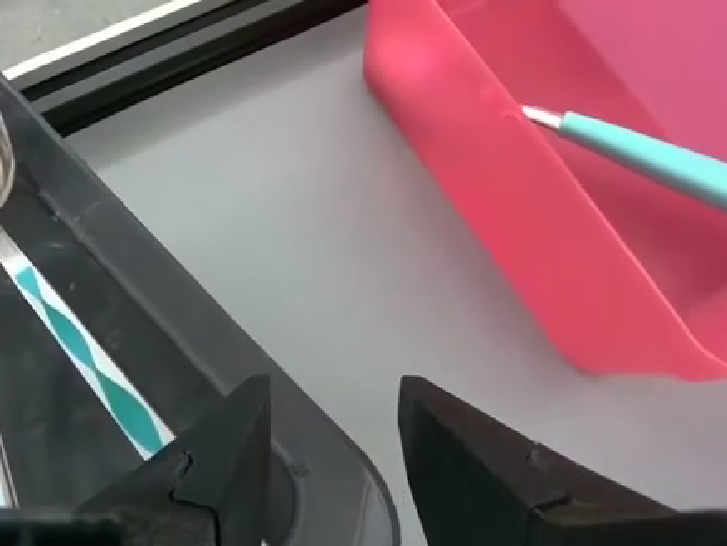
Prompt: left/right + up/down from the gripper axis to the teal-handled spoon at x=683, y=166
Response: It's 13.7 centimetres right and 3.6 centimetres up.

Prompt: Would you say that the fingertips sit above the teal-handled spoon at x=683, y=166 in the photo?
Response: No.

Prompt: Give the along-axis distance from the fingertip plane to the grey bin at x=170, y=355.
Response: 7.8 centimetres in the pointing direction.

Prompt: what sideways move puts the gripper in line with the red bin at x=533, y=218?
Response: 7.0 centimetres right.

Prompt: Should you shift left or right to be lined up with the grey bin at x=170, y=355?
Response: Left, that's it.

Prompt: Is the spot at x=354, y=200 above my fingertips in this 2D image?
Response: Yes.

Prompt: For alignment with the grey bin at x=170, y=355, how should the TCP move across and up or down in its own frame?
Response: Move the gripper 5.3 centimetres left and 2.8 centimetres down.

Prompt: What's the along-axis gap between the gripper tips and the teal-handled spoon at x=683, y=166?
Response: Approximately 10.9 centimetres.

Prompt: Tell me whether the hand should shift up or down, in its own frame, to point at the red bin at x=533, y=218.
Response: To aim directly at the red bin at x=533, y=218, the end effector must shift, in its own frame, up.

